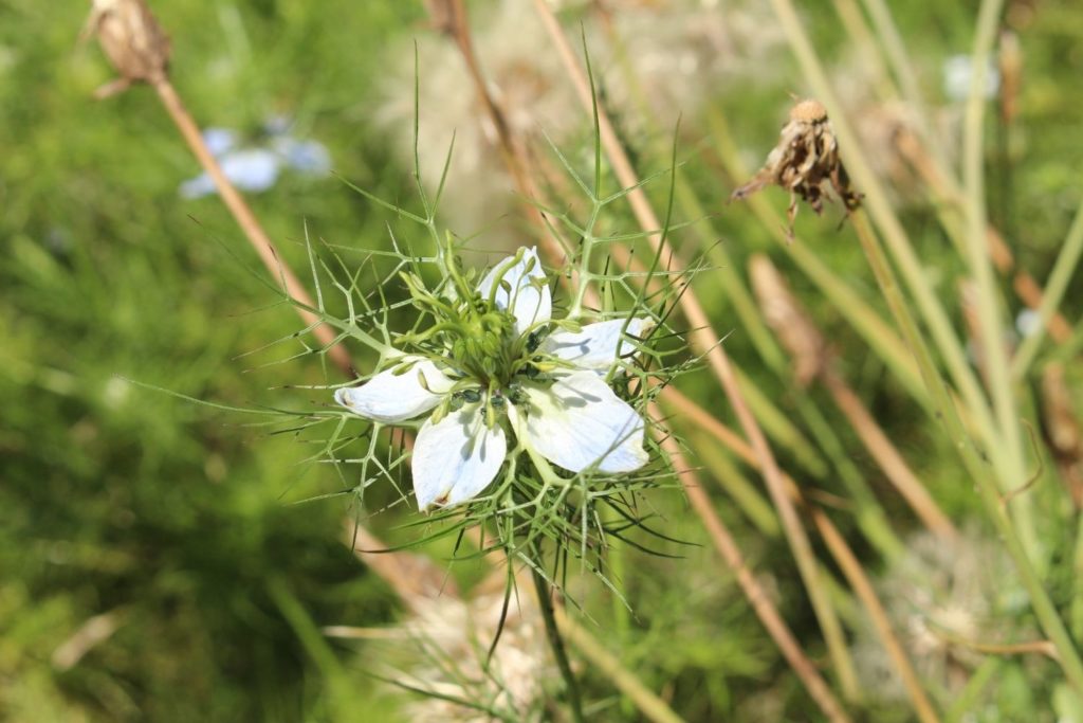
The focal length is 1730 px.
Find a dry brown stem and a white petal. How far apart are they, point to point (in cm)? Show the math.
Dry brown stem: pixel (840, 390), depth ≈ 35.4 cm
White petal: pixel (581, 425), depth ≈ 21.4 cm
Gap across the image ≈ 5.6 cm
Depth gap = 35.4 − 21.4 = 14.0 cm
Straight-line distance = √(gap across the image² + depth gap²) = √(5.6² + 14.0²) = 15.1 cm
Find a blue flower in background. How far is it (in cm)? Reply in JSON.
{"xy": [259, 160], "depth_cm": 42.4}
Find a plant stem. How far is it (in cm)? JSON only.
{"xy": [252, 228], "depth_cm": 28.4}
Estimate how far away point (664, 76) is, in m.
0.386
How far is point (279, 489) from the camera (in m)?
0.393
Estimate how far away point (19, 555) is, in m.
0.385
